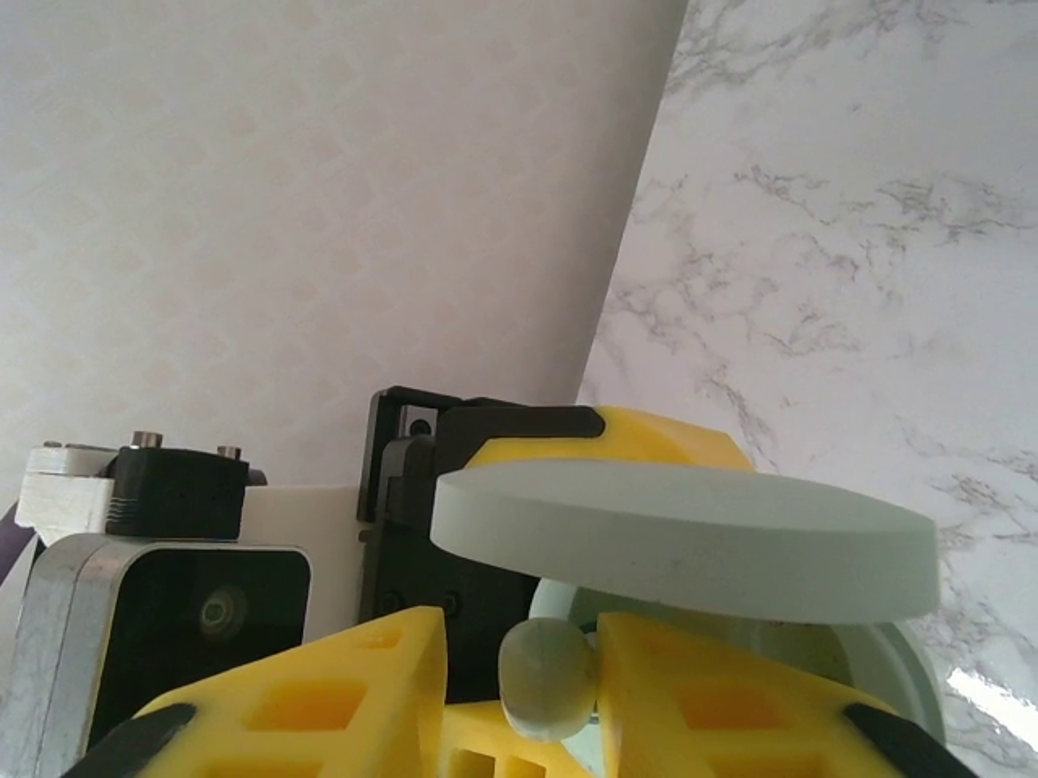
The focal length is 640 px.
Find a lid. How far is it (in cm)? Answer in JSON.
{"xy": [698, 538], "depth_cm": 5.6}
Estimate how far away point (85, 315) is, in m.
0.541
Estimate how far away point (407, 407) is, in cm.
16.1
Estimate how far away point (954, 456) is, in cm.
35.5
